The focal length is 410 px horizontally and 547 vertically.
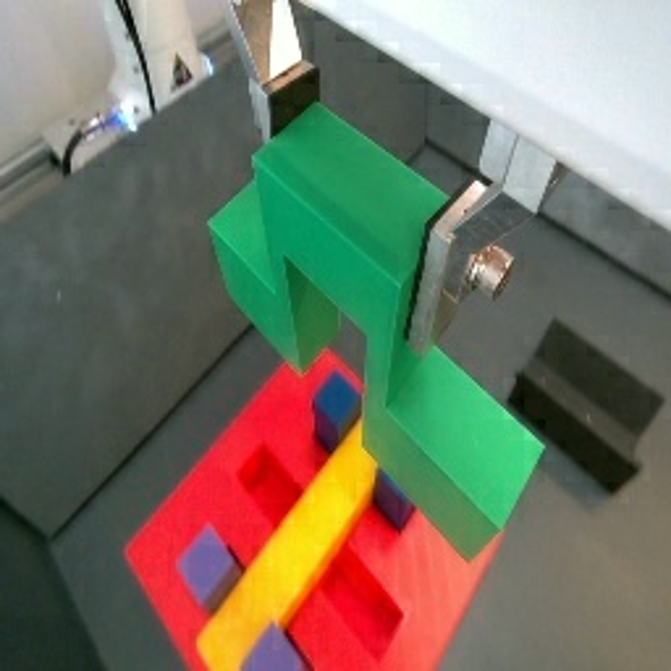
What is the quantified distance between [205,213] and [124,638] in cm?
33.2

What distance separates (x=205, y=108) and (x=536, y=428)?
45.4cm

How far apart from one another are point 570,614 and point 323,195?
0.380m

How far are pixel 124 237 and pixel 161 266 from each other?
42 mm

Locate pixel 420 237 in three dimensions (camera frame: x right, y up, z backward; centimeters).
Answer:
(2.9, 2.4, -13.0)

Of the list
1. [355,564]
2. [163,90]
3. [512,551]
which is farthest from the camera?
[163,90]

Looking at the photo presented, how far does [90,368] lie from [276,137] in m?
0.357

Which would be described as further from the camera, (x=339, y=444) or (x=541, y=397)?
(x=541, y=397)

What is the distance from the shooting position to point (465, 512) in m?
0.163

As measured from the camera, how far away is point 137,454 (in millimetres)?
444

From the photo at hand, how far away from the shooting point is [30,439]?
1.281 feet

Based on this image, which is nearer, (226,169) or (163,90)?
(226,169)

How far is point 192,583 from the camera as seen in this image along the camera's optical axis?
28.3 centimetres

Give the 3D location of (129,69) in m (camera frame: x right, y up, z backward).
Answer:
(-0.267, 0.272, -0.549)

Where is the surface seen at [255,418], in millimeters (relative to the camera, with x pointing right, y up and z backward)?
(-69, -58, -397)

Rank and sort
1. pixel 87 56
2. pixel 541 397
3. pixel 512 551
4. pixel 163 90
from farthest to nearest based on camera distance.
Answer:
pixel 87 56, pixel 163 90, pixel 541 397, pixel 512 551

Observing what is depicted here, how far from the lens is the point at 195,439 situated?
0.450 m

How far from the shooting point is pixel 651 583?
0.369 metres

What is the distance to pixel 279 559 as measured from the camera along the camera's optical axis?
314mm

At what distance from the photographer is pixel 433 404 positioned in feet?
0.565

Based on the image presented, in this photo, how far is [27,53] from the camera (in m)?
0.668

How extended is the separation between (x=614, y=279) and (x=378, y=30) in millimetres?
576

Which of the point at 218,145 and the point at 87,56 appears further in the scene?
the point at 87,56
